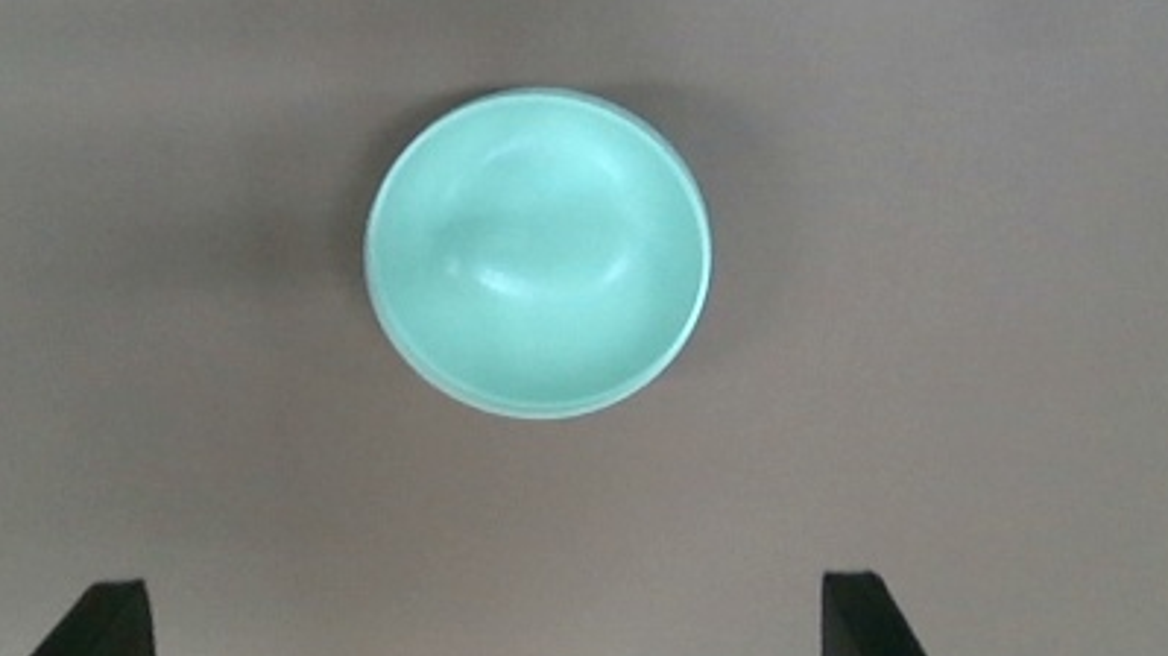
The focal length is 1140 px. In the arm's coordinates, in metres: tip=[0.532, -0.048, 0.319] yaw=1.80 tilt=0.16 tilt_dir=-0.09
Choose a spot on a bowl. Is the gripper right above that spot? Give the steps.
Bowl: at (540, 235)
Where the gripper would land: (566, 130)
Offset right in the image ~ -0.012 m
Offset up in the image ~ -0.047 m
Image right, in the arm's axes = (cos(yaw), sin(yaw)) = (cos(1.80), sin(1.80)) = (-0.227, 0.974)
Image up, in the arm's axes = (-sin(yaw), cos(yaw)) = (-0.974, -0.227)
Move = offset right * image right + offset up * image up = -0.012 * (-0.227, 0.974) + (-0.047) * (-0.974, -0.227) = (0.049, -0.001) m
Goal = tip + move = (0.532, -0.048) + (0.049, -0.001) = (0.581, -0.049) m
Length of the move = sqrt(0.049**2 + (-0.001)**2) = 0.049 m
Lined up (within 0.02 m)? 0.049 >= 0.02, so no
